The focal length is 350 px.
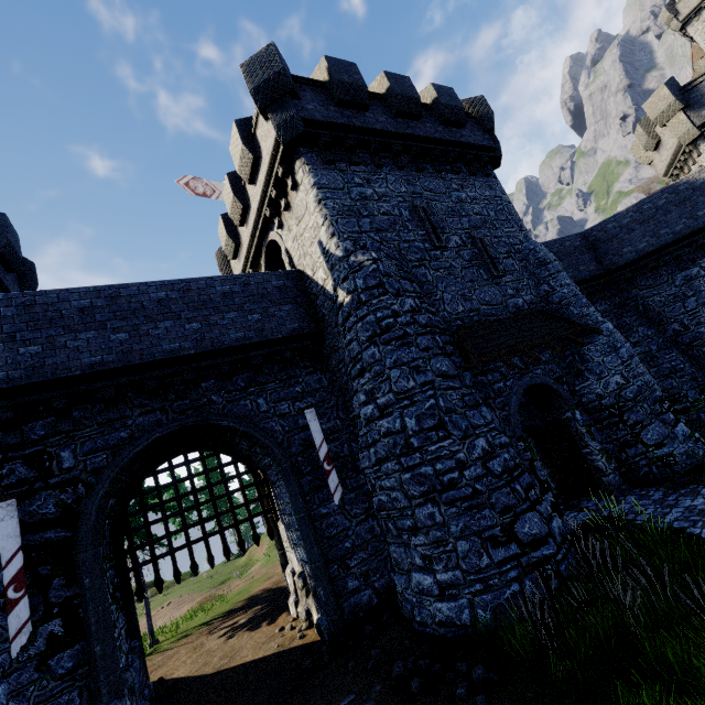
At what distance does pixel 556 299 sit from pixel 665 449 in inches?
241

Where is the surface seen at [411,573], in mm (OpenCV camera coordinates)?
(1460, 5473, 8734)

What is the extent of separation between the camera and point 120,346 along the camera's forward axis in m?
9.59

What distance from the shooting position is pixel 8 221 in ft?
44.2

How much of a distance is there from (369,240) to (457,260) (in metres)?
3.66

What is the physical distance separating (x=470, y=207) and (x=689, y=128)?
55.0 ft

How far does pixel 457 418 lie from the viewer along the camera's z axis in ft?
27.7

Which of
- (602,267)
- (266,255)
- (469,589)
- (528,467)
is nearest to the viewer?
(469,589)

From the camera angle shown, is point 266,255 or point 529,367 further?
point 266,255

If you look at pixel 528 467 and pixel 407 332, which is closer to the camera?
pixel 407 332

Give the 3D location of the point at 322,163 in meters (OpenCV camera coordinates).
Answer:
(-0.99, -6.20, 11.56)

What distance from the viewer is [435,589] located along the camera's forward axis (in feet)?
25.8

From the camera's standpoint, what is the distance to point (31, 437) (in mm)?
8484

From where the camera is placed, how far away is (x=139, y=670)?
9.68 m

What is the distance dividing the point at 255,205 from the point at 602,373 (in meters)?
14.6

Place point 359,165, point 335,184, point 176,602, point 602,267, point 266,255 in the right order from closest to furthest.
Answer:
point 335,184 → point 359,165 → point 266,255 → point 602,267 → point 176,602

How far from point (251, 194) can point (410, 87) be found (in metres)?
7.54

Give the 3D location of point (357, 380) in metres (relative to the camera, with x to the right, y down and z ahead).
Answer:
(0.14, 0.81, 10.14)

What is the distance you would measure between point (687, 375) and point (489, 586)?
50.9ft

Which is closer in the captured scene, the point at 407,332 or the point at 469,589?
the point at 469,589

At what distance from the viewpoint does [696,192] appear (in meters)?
16.6

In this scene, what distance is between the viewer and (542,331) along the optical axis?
38.6 ft

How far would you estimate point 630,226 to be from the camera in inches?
703
